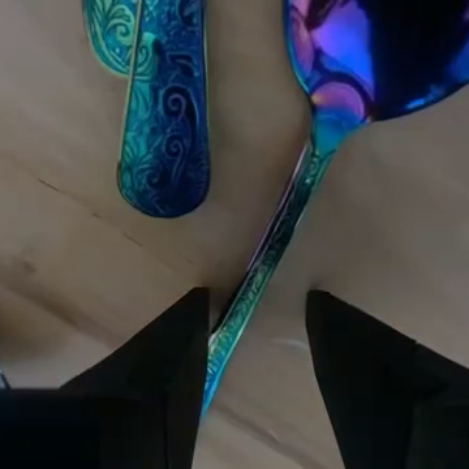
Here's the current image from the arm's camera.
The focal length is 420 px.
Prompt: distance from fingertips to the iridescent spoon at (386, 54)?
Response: 65 millimetres

